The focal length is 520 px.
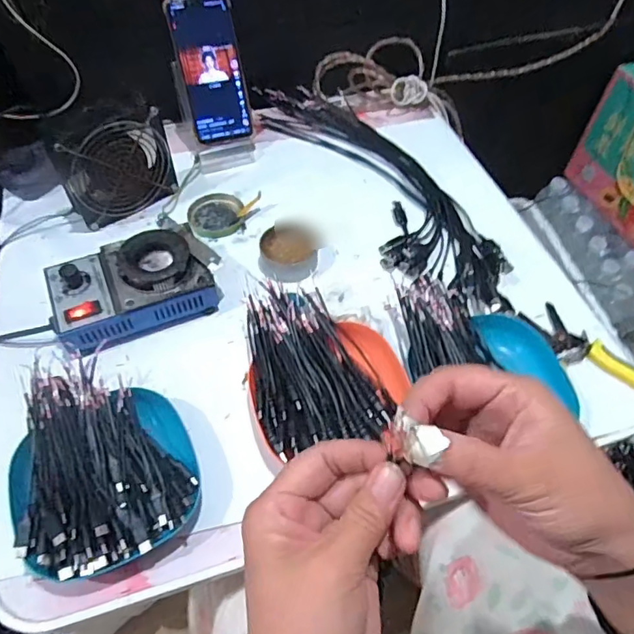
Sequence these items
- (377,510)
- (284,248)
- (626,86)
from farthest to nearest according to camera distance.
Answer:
(626,86) → (284,248) → (377,510)

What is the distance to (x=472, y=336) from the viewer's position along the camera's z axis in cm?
49.4

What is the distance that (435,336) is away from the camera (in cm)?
47.8

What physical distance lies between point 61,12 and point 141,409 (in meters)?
0.467

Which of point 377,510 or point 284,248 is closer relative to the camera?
point 377,510

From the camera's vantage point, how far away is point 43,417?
0.422 meters

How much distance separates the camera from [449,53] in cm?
80.3

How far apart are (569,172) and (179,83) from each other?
0.805m

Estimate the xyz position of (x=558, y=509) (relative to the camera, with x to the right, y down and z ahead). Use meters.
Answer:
(0.107, 0.085, 0.225)

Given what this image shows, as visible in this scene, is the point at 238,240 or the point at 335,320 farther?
the point at 238,240

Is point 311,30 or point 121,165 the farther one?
point 311,30

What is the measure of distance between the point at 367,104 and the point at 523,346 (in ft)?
1.481

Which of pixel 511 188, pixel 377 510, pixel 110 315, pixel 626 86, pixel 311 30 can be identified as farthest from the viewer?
pixel 511 188

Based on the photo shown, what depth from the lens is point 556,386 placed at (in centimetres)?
46.4

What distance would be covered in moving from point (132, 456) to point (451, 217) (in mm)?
434

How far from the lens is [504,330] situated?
0.495 metres

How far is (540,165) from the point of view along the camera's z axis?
1.082m

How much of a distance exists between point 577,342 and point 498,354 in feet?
0.306

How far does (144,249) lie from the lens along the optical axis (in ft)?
1.693

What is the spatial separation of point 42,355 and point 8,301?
0.450 ft

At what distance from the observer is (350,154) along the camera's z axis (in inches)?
27.19

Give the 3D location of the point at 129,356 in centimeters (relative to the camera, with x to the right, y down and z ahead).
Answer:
(-18.2, 3.8, 50.6)

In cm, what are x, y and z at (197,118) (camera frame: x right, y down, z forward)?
(-15.0, -24.8, 65.5)
